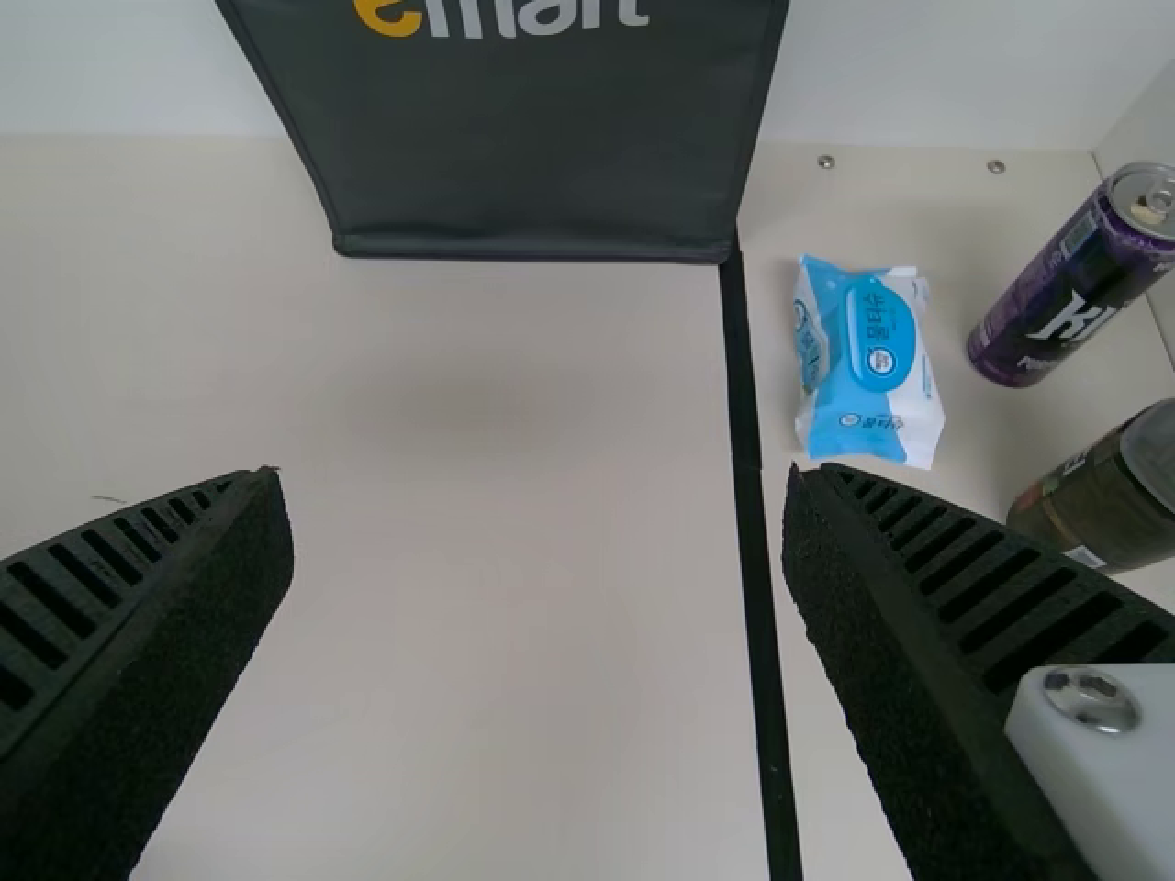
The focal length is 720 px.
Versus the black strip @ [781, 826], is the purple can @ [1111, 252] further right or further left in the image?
Right.

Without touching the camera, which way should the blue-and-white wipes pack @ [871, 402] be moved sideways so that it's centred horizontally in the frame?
Left.

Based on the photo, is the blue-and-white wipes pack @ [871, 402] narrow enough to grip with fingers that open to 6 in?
Yes.

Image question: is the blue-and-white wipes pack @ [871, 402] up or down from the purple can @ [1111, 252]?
Down.

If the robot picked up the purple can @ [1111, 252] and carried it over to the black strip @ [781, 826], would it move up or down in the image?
Down.

